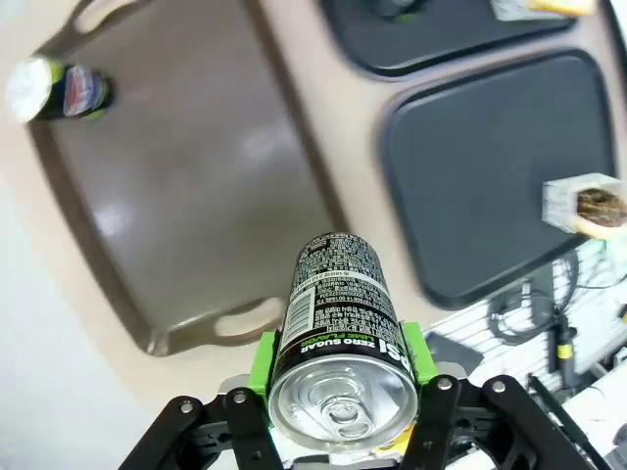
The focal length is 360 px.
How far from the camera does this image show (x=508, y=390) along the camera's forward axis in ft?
0.329

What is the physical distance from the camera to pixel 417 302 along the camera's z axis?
0.422 metres

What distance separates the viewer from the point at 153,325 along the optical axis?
0.404 m

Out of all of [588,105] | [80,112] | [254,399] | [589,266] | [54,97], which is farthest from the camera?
[589,266]

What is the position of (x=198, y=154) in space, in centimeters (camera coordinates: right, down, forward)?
(-11.7, -8.7, 34.1)

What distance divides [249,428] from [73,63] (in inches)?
15.81

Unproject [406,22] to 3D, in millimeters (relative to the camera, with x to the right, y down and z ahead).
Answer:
(95, -223, 307)

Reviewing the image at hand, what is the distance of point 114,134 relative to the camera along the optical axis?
32.6 centimetres

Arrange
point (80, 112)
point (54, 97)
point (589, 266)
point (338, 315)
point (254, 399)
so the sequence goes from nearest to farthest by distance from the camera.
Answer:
point (254, 399) < point (338, 315) < point (54, 97) < point (80, 112) < point (589, 266)

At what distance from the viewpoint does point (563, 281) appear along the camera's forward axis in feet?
1.994

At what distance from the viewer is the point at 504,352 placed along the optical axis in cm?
66.4

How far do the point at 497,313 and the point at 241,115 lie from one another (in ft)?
1.870

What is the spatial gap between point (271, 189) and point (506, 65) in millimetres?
301

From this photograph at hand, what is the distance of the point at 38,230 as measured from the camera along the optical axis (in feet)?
1.169

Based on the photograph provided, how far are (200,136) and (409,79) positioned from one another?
0.220 m

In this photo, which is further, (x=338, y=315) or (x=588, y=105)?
(x=588, y=105)

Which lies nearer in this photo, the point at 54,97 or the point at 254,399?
the point at 254,399

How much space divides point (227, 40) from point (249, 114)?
0.261ft

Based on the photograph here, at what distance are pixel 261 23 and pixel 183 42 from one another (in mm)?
80

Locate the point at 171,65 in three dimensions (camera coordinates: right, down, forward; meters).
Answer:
(-0.142, -0.176, 0.307)

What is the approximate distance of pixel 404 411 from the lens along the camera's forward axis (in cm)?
11.9

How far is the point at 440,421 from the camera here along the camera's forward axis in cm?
9.0

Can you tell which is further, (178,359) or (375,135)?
(178,359)
